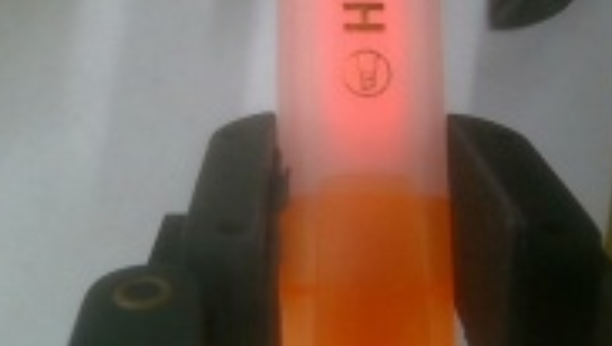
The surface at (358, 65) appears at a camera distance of 8.6 centimetres.
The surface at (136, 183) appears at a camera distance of 14.8 centimetres.
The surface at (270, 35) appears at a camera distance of 15.5 centimetres.
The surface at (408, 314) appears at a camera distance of 8.0 centimetres.
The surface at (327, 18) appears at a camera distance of 8.7 centimetres.
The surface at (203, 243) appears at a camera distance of 7.3 centimetres.
